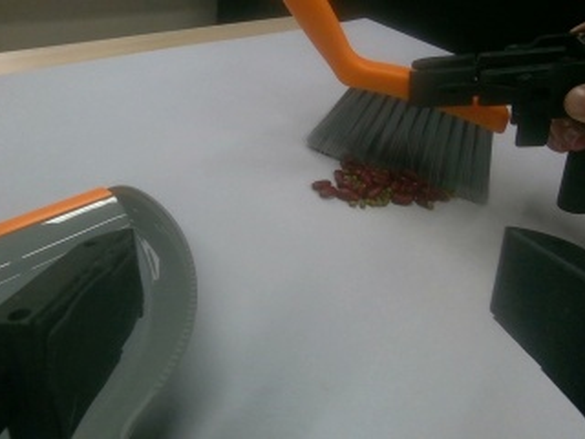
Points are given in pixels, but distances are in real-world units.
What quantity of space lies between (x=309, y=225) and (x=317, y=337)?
80 mm

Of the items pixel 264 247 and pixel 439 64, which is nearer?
pixel 264 247

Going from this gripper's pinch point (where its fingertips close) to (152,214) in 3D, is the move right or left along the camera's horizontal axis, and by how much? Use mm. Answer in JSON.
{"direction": "left", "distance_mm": 79}

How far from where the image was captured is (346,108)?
1.207ft

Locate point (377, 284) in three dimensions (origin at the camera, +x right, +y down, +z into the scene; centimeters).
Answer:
(4.8, 3.7, 22.6)

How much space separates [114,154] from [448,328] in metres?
0.238

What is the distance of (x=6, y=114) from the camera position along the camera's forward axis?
285mm

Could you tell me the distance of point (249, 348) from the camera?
0.182 meters

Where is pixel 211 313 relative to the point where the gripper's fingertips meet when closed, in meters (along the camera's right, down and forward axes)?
(-0.045, 0.038, 0.078)

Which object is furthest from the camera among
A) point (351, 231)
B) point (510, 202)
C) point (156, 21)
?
point (156, 21)

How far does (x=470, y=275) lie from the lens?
0.245 m

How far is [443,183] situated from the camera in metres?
0.315

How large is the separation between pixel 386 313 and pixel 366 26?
551 millimetres

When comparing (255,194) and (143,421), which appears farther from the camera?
(255,194)

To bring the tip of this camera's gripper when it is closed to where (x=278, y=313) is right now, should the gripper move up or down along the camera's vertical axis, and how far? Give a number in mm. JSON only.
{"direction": "down", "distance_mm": 40}

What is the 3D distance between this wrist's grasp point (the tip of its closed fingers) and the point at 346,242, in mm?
136

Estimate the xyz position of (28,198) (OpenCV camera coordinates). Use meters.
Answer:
(-0.155, -0.012, 0.226)

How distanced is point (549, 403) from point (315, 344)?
0.113 metres

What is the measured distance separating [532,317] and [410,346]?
0.125 meters

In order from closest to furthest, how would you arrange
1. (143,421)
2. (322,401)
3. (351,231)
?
(143,421) → (322,401) → (351,231)

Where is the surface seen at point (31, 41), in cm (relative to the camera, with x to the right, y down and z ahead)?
(-86.4, -59.2, 127.6)

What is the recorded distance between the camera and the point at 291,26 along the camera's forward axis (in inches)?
24.29

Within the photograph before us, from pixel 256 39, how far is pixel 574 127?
37.9 centimetres

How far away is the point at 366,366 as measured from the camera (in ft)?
0.612

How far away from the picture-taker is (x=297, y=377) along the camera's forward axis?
0.176 meters

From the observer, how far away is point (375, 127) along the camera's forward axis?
347 mm

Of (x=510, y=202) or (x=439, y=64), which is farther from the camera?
(x=510, y=202)
